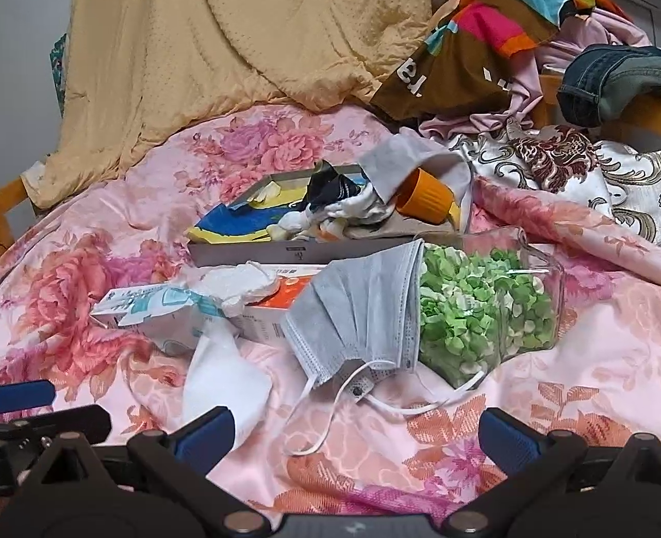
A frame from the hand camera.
The spot at [451, 205] closer than 6.1 in to the lens? Yes or no?
No.
Could you figure out which of the white cloth at [226, 378] and the orange cup at [424, 197] is farther away?
The orange cup is deeper.
How far is the spot at [301, 41] from where the picture was taken in inches?
The spot at [301, 41] sits about 36.4 in away.
